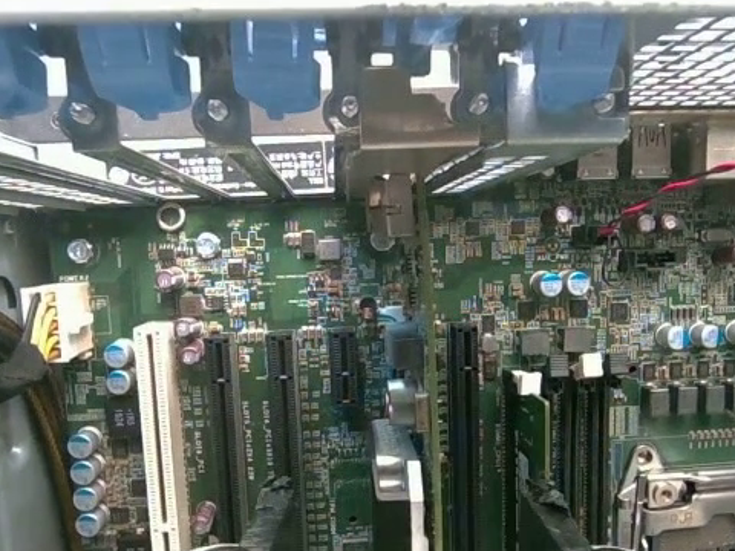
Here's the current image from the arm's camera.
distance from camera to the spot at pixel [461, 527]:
0.213 m.
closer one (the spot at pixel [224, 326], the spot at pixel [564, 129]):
The spot at pixel [564, 129].
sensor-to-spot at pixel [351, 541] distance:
0.215 m.
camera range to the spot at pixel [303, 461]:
0.213 m.
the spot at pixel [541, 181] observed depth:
0.211 m.
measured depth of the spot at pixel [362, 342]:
0.212 m.
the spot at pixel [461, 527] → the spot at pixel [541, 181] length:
0.127 m.
